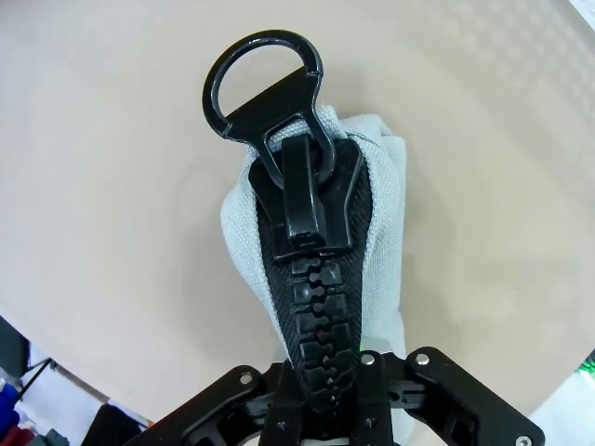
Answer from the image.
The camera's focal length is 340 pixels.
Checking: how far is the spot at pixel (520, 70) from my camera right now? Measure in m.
I'd say 0.144 metres.
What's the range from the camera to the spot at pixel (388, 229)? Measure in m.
0.112 metres or so.
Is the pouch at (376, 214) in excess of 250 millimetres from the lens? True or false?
false
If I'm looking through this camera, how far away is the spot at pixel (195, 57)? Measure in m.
It's about 0.150 metres away.
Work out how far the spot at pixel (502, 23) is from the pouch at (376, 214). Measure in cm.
Estimated: 14.2 centimetres.
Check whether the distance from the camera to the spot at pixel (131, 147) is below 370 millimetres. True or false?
true
